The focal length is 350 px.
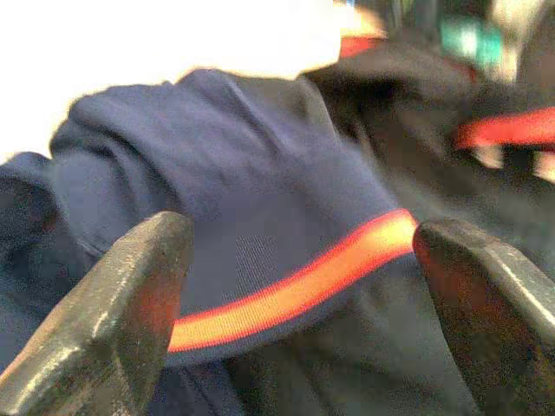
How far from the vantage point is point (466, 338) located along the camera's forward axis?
75 mm

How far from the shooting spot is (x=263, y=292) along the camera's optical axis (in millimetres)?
126

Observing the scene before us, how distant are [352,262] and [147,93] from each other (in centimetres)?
15.0

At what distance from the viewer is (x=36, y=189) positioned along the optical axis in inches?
5.88

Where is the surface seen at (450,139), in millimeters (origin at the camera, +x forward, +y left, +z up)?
(255, -122, 49)

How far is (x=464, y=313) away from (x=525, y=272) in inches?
0.62

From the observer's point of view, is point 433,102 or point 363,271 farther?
point 433,102

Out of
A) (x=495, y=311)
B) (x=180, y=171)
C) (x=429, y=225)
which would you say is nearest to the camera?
(x=495, y=311)

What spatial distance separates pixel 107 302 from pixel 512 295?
0.069 meters

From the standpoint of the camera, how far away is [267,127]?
0.161 m

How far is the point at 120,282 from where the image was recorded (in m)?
0.062

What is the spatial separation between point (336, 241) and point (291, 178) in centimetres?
3.4

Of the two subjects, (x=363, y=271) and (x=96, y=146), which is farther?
(x=96, y=146)

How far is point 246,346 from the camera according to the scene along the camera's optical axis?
121mm

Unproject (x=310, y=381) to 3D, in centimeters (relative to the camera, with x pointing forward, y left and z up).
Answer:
(14.8, -1.2, -7.3)

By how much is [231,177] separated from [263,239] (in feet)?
0.101

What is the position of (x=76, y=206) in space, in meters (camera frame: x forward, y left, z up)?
(0.139, 0.081, 0.000)

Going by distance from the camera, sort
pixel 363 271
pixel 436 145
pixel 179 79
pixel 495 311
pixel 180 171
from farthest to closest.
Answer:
1. pixel 436 145
2. pixel 179 79
3. pixel 180 171
4. pixel 363 271
5. pixel 495 311

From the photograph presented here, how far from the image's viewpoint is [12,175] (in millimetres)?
148

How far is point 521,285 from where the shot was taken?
62 mm

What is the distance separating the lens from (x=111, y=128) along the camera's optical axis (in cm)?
16.7

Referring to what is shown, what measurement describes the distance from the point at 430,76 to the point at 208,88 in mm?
178

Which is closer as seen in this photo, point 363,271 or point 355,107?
point 363,271
